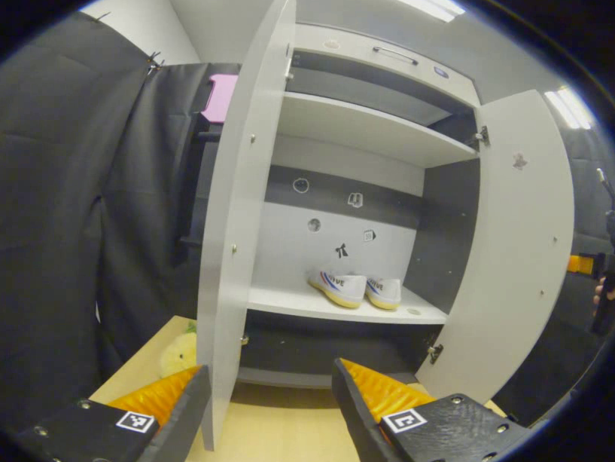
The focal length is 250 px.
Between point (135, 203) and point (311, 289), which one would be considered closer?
point (311, 289)

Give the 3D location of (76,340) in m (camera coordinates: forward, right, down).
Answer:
(0.486, -0.853, 0.458)

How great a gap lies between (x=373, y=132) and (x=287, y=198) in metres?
0.318

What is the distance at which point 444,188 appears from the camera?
619 mm

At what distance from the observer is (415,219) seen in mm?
747

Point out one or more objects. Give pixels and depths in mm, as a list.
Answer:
- tall white shoe cabinet (361, 126): 513 mm

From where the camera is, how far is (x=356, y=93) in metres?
0.603

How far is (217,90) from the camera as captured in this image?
846 millimetres

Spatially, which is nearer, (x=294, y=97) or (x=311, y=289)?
(x=294, y=97)

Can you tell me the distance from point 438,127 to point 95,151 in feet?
4.048

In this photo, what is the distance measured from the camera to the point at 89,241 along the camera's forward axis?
0.628 metres

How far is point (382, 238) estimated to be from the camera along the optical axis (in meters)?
0.739

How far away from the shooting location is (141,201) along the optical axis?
789mm

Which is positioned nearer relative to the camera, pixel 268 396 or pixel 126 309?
pixel 268 396

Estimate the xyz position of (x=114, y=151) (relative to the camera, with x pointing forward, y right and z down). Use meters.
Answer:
(0.715, -0.787, -0.412)

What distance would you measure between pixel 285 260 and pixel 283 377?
38.1 centimetres

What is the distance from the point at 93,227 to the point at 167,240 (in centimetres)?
32.7

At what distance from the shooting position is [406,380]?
1.714ft
